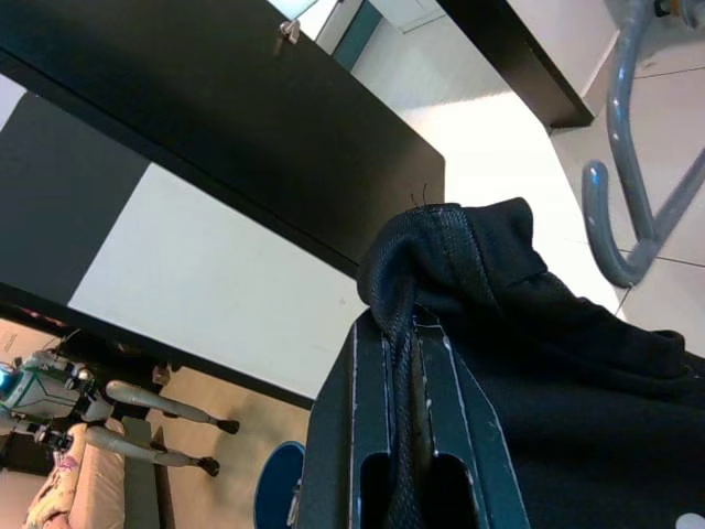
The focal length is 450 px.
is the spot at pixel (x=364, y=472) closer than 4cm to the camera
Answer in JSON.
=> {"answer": false}
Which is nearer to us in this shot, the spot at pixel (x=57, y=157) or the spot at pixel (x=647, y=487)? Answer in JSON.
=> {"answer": "spot at pixel (x=647, y=487)"}
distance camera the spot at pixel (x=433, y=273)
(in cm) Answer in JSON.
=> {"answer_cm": 10}
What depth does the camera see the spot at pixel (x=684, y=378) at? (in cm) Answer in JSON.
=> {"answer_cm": 12}
